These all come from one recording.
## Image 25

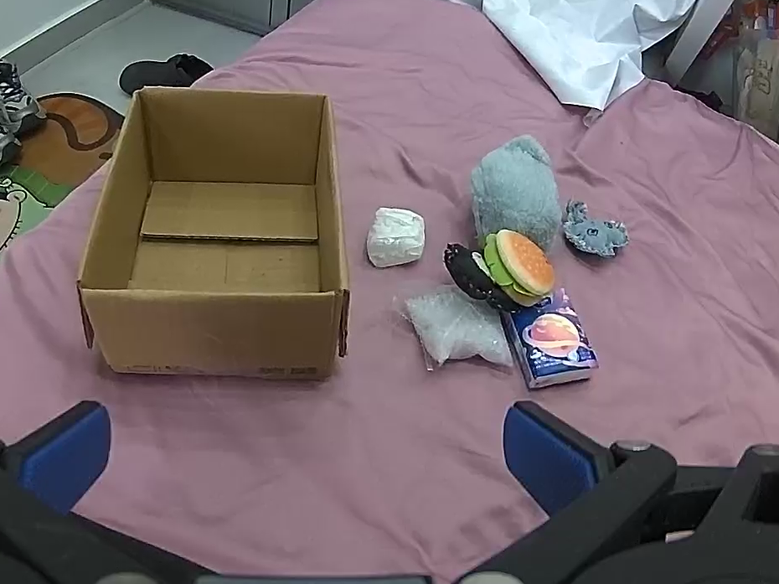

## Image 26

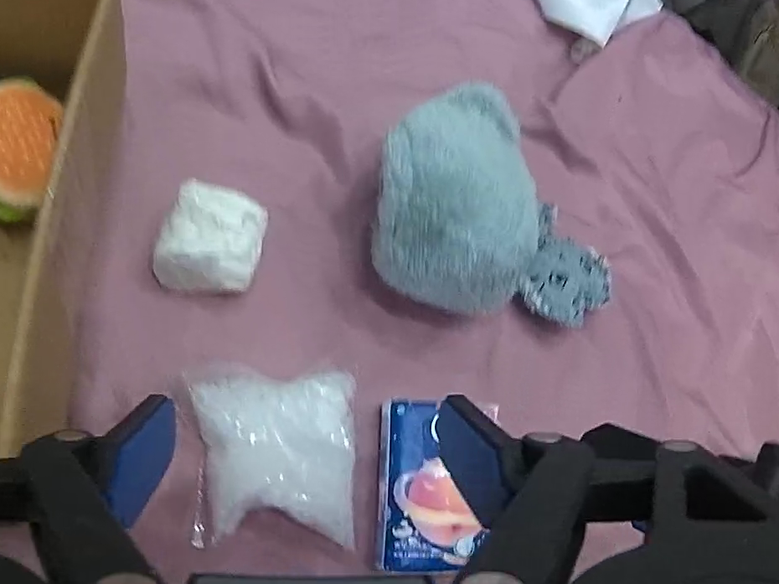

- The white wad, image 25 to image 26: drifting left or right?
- Left.
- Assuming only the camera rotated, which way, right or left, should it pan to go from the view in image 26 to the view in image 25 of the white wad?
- Left.
